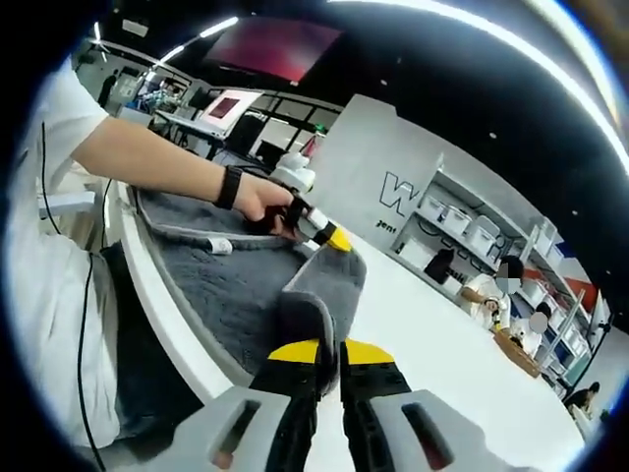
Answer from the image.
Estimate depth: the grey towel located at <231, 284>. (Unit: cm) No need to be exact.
Along the camera's viewing axis, the grey towel located at <231, 284> is 19 cm out.
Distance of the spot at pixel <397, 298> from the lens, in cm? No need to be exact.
In this image, the depth of the spot at pixel <397, 298> is roughly 48 cm.
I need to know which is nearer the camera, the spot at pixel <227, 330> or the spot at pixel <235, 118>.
The spot at pixel <227, 330> and the spot at pixel <235, 118> differ in depth, and the closer of them is the spot at pixel <227, 330>.
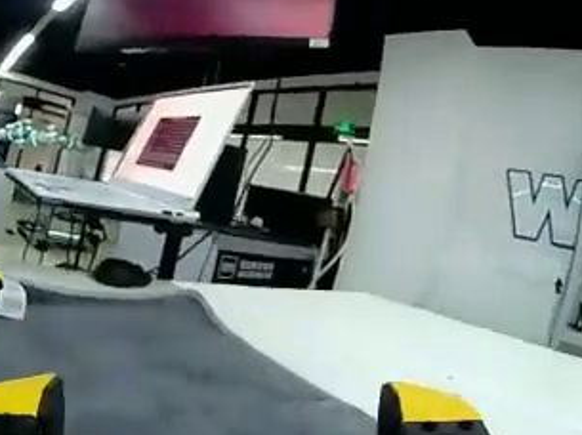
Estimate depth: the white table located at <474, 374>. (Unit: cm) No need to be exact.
Along the camera's viewing axis, the white table located at <474, 374> is 54 cm out.
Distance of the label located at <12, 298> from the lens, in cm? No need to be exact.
In this image, the depth of the label located at <12, 298> is roughly 30 cm.
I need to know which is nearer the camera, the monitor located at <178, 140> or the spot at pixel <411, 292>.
The monitor located at <178, 140> and the spot at pixel <411, 292> differ in depth, and the closer of them is the monitor located at <178, 140>.
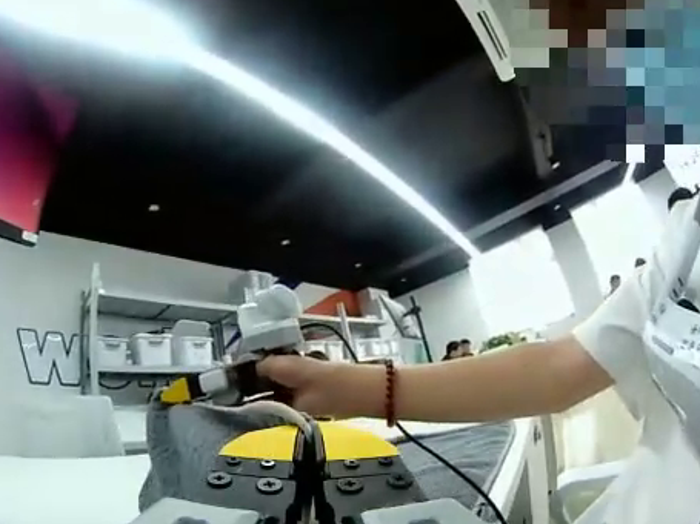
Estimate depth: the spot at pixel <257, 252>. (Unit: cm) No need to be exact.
Along the camera's viewing axis, the spot at pixel <257, 252> is 342 cm out.
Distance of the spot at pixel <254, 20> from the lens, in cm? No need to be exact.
In this image, the depth of the spot at pixel <254, 20> is roughly 137 cm.
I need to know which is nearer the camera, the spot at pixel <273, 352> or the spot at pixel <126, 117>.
The spot at pixel <273, 352> and the spot at pixel <126, 117> differ in depth, and the closer of them is the spot at pixel <273, 352>.
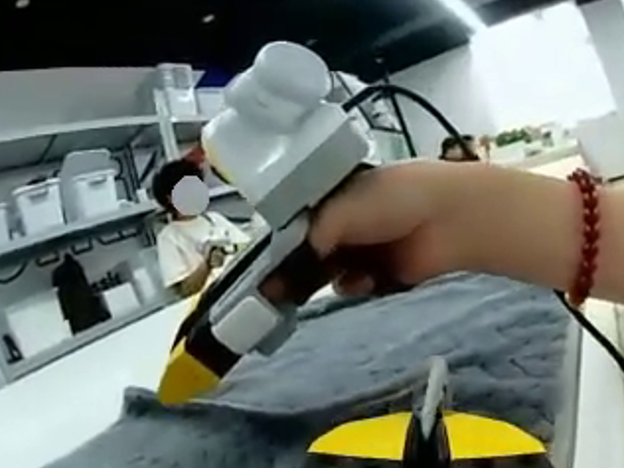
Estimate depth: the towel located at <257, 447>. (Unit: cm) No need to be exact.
Along the camera's viewing axis, the towel located at <257, 447> is 21 cm out.
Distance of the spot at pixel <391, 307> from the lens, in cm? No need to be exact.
In this image, the depth of the spot at pixel <391, 307> is roughly 40 cm.
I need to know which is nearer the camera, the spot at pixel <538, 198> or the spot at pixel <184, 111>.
The spot at pixel <538, 198> and the spot at pixel <184, 111> differ in depth, and the closer of them is the spot at pixel <538, 198>.
